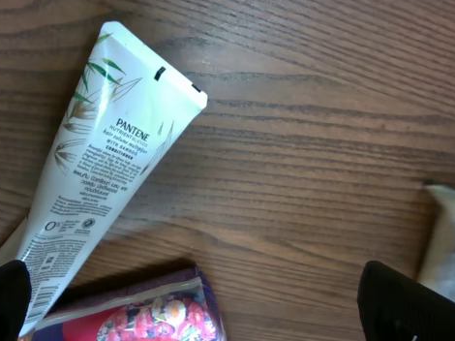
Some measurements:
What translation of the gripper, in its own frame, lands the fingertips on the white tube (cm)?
2.7 centimeters to the left / 2.9 centimeters up / 9.3 centimeters forward.
